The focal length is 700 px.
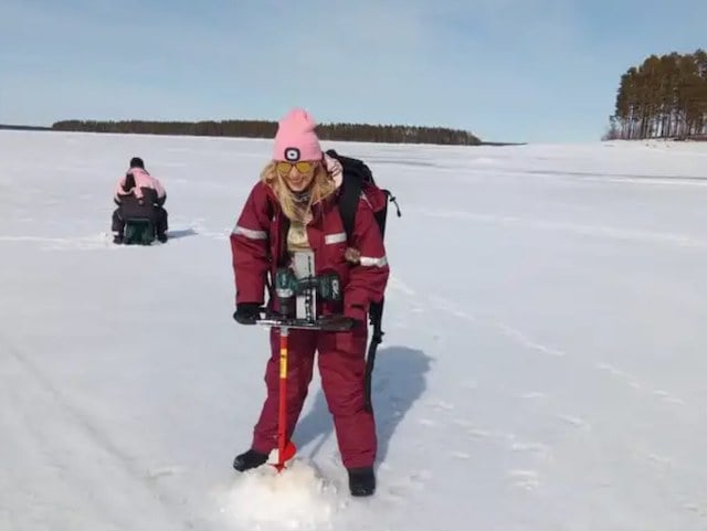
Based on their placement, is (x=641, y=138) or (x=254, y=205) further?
(x=641, y=138)

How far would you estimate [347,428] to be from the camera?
11.1 feet

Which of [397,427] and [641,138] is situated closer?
[397,427]

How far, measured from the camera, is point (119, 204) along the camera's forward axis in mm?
10711

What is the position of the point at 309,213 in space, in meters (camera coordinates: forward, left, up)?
(3.15, 0.19, 0.23)

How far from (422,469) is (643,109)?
2963 inches

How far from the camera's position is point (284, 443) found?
3.29m

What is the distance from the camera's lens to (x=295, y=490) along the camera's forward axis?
3.16m

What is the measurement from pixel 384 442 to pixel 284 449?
2.96 feet

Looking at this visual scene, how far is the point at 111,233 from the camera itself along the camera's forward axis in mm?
11602

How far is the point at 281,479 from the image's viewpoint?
319 centimetres

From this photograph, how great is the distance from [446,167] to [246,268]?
2984 centimetres

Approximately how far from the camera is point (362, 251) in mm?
3199

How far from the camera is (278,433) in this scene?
333 cm

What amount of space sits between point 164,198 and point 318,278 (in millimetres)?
8476

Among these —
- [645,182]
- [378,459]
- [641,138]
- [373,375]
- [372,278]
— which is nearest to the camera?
[372,278]

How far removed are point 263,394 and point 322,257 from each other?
1752 millimetres

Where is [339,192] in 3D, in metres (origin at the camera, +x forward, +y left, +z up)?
(3.18, 0.06, 0.33)

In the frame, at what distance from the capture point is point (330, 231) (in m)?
3.19

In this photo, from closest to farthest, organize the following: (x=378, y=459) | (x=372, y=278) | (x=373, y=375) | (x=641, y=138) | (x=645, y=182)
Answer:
(x=372, y=278) < (x=378, y=459) < (x=373, y=375) < (x=645, y=182) < (x=641, y=138)

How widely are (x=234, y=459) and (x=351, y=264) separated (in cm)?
123

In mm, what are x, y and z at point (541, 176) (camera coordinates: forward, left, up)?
(27656, -7395, 3513)

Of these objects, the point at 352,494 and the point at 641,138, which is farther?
the point at 641,138
